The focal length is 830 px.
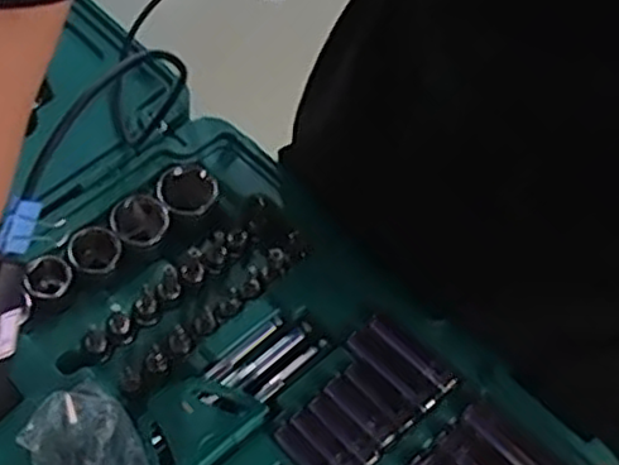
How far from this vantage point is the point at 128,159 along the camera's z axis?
1.896 ft

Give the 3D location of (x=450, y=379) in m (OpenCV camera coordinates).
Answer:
(0.084, 0.090, 0.516)

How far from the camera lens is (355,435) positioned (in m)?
0.489

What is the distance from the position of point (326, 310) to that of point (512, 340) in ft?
0.374

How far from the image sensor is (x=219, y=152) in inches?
23.32

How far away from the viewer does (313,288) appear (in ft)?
1.796

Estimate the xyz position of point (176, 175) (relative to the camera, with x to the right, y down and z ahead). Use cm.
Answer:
(-9.4, -4.0, 58.1)

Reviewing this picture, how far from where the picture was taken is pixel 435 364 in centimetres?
52.0

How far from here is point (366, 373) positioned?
51.3 cm

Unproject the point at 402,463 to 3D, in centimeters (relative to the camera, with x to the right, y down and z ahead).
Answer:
(5.4, 13.5, 48.7)

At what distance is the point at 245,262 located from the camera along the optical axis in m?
0.576

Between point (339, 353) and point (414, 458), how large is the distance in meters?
0.077

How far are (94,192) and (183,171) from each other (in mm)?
65

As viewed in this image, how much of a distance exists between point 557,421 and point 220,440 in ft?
0.656

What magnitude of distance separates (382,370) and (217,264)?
136mm

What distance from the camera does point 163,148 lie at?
58.6 cm

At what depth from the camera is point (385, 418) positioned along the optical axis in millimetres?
498

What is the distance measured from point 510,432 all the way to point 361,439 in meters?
0.090
